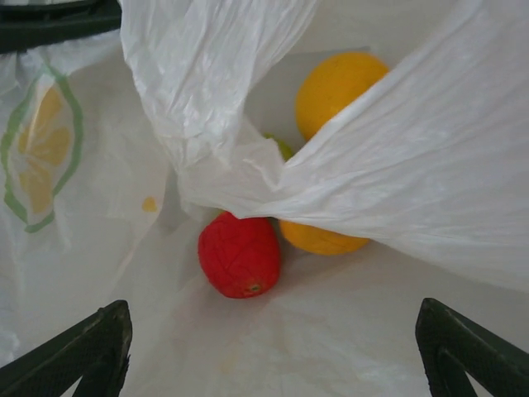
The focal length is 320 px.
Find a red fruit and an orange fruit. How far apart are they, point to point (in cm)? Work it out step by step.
Red fruit: pixel (240, 254), depth ≈ 22.9 cm
Orange fruit: pixel (345, 74), depth ≈ 22.2 cm
Difference across the image ≈ 14.5 cm
Depth difference = 22.9 - 22.2 = 0.7 cm
Distance = sqrt(difference across the image^2 + depth difference^2) = sqrt(14.5^2 + 0.7^2) = 14.5 cm
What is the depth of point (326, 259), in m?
0.247
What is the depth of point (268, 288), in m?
0.245
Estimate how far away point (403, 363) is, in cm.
19.6
